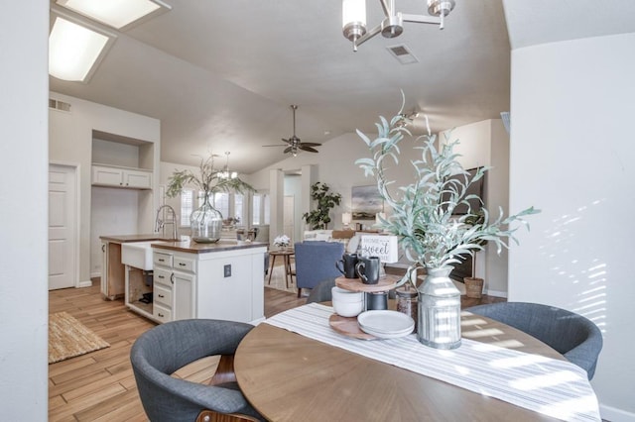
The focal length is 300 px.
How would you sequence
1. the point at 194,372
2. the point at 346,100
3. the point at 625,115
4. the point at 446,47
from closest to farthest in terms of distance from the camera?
the point at 625,115, the point at 194,372, the point at 446,47, the point at 346,100

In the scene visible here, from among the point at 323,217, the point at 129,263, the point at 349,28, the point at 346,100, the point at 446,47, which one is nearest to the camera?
the point at 349,28

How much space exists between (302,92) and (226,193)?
18.4 ft

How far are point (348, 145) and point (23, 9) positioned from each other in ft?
24.8

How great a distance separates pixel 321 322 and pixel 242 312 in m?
2.05

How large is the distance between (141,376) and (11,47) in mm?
1435

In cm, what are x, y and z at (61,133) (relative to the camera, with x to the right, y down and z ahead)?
(-396, -120, 470)

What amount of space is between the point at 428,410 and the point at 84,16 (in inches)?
182

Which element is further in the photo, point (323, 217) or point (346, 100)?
point (323, 217)

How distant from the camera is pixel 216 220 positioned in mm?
3199

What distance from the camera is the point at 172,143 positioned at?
6961 mm

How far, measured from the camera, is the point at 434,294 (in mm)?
1015

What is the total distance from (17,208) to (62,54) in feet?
12.8

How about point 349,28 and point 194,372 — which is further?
point 194,372

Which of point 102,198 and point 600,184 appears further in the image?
point 102,198

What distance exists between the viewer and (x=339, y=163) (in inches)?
340

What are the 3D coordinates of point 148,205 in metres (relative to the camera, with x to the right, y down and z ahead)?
(-3.33, -0.11, 5.98)

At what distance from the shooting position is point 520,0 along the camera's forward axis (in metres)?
1.68

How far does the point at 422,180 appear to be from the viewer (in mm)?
1020

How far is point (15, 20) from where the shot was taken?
1262 mm

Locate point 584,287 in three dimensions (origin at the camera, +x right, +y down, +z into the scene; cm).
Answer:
(165, 47, 188)

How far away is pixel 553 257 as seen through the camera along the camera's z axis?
1.96 meters

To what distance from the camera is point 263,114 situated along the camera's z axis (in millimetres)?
6574
